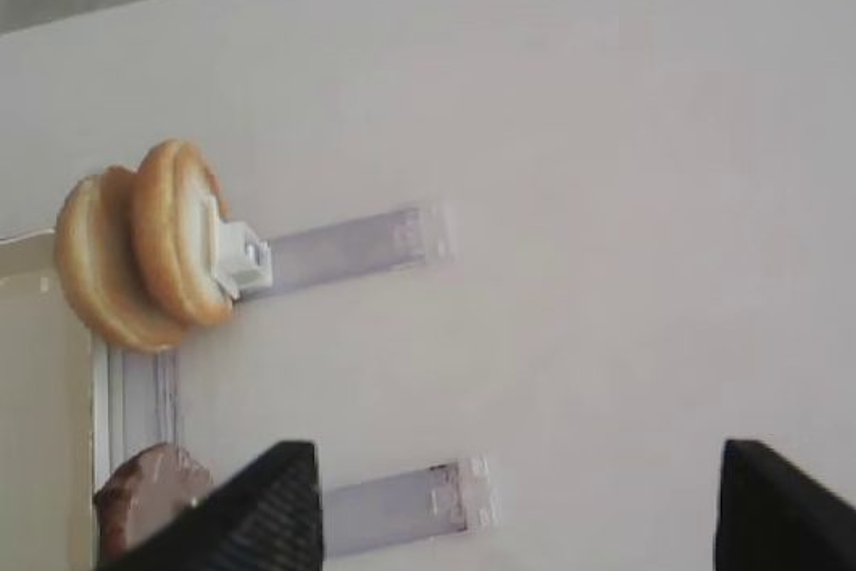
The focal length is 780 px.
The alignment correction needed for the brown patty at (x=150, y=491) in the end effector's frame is 15.9 cm to the left and 12.4 cm down.
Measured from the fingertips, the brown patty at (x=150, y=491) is 27.8 cm away.
